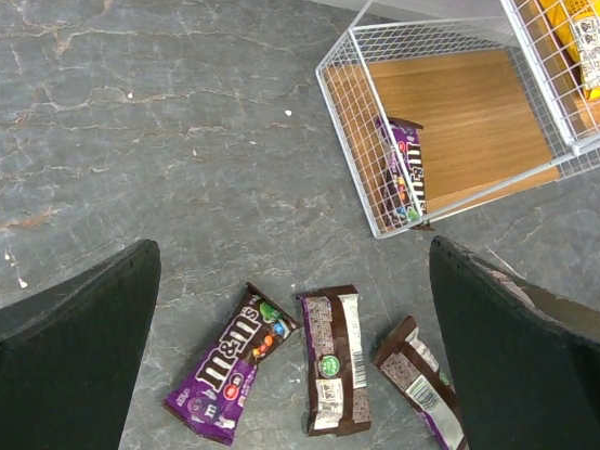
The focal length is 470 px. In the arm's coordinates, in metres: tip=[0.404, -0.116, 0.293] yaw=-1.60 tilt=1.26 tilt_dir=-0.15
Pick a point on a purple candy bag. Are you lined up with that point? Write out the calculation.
Purple candy bag: pixel (206, 400)
Where the gripper would land, going straight down: (177, 321)
Offset right in the image: about 0.024 m
Offset up in the image: about -0.060 m
Image right, in the arm's axes = (cos(yaw), sin(yaw)) = (cos(-1.60), sin(-1.60)) = (-0.029, -1.000)
Image up, in the arm's axes = (-sin(yaw), cos(yaw)) = (1.000, -0.029)
Move = offset right * image right + offset up * image up = 0.024 * (-0.029, -1.000) + (-0.060) * (1.000, -0.029) = (-0.061, -0.022) m
Target = tip + move = (0.404, -0.116) + (-0.061, -0.022) = (0.343, -0.138) m
Distance to move = sqrt((-0.061)^2 + (-0.022)^2) = 0.065 m
Lined up (within 0.02 m)? 0.065 >= 0.02, so no
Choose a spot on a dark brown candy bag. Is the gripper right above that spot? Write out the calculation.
Dark brown candy bag: pixel (337, 384)
Where the gripper would land, going straight down: (177, 321)
Offset right in the image: about 0.139 m
Offset up in the image: about -0.051 m
Image right, in the arm's axes = (cos(yaw), sin(yaw)) = (cos(-1.60), sin(-1.60)) = (-0.029, -1.000)
Image up, in the arm's axes = (-sin(yaw), cos(yaw)) = (1.000, -0.029)
Move = offset right * image right + offset up * image up = 0.139 * (-0.029, -1.000) + (-0.051) * (1.000, -0.029) = (-0.055, -0.138) m
Target = tip + move = (0.404, -0.116) + (-0.055, -0.138) = (0.349, -0.254) m
Distance to move = sqrt((-0.055)^2 + (-0.138)^2) = 0.149 m
Lined up (within 0.02 m)? 0.149 >= 0.02, so no
